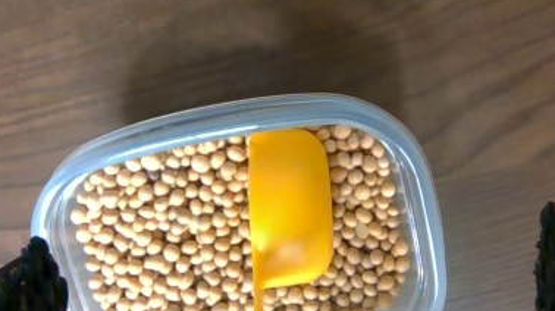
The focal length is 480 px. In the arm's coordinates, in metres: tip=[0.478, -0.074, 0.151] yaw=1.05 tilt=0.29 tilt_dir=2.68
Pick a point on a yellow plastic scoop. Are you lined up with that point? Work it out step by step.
Yellow plastic scoop: at (288, 189)
Where the gripper would land: (287, 157)
Error right in the image ≈ 0.000 m
Error up in the image ≈ -0.012 m
Image right, in the arm's axes = (cos(yaw), sin(yaw)) = (cos(1.05), sin(1.05)) = (0.498, 0.867)
Image up, in the arm's axes = (-sin(yaw), cos(yaw)) = (-0.867, 0.498)
Move = error right · image right + error up · image up = 0.000 · (0.498, 0.867) + (-0.012) · (-0.867, 0.498) = (0.010, -0.006) m
Target = tip + move = (0.478, -0.074) + (0.010, -0.006) = (0.488, -0.080) m
Length of the move = √(0.010² + (-0.006)²) = 0.012 m
Lined up (within 0.02 m)? 0.012 < 0.02, so yes
